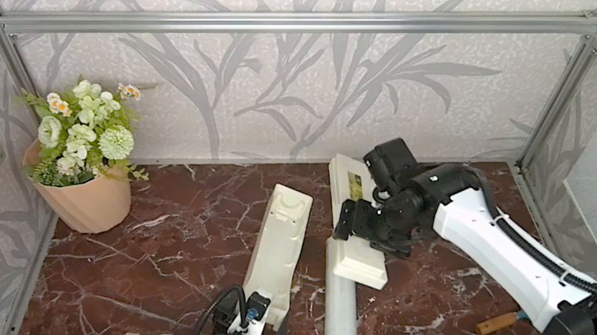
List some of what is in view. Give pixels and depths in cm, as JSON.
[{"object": "potted white flower plant", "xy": [78, 155], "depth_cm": 87.9}]
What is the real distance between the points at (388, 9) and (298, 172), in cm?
43.4
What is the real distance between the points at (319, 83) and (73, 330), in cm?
74.1
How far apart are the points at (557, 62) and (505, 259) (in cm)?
74.5
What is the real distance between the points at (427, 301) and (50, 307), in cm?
76.5
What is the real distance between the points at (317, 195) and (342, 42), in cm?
35.5
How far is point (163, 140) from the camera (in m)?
1.231
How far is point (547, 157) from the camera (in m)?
1.191
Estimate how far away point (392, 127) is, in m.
1.207
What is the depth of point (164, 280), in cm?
101.8
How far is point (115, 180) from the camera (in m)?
0.974
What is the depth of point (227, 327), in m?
0.763
